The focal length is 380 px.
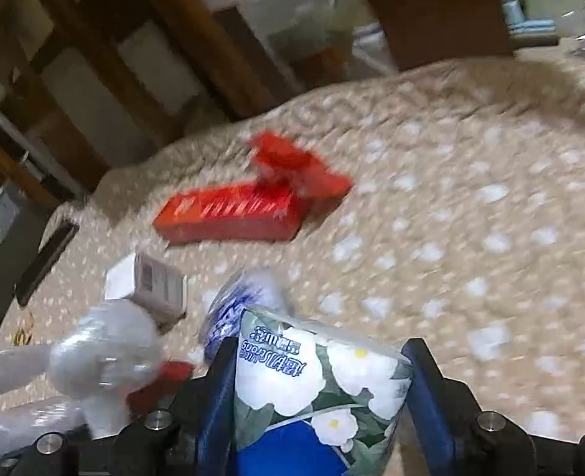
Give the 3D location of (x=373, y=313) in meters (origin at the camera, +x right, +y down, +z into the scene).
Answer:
(0.040, 0.038, 0.187)

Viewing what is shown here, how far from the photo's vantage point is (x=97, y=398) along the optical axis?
0.410 feet

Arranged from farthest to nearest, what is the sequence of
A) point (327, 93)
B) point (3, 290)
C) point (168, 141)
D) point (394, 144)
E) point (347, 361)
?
point (3, 290) > point (168, 141) > point (327, 93) > point (394, 144) > point (347, 361)

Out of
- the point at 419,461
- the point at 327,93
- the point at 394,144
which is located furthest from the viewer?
the point at 327,93

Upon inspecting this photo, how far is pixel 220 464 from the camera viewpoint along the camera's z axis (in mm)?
82

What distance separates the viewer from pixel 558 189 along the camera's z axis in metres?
0.17

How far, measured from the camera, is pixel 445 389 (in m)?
0.09

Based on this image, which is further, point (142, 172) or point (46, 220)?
point (46, 220)

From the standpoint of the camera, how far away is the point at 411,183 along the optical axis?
23.7 centimetres

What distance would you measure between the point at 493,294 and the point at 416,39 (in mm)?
181

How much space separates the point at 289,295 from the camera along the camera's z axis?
22.3 centimetres

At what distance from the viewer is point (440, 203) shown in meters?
0.21

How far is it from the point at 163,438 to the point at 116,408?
3.04 inches

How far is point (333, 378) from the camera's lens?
0.326 ft

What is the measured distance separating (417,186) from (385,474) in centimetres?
17.0

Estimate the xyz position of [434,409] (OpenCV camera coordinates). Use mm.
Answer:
(33, 41, 80)

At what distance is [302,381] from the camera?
0.327 feet

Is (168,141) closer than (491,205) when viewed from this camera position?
No

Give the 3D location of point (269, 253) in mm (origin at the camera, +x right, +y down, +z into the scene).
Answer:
(-16, 11, 256)

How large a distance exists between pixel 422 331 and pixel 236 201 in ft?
0.53

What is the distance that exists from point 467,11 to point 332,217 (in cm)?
16.9

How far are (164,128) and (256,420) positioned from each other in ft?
1.09

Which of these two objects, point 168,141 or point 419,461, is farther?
point 168,141
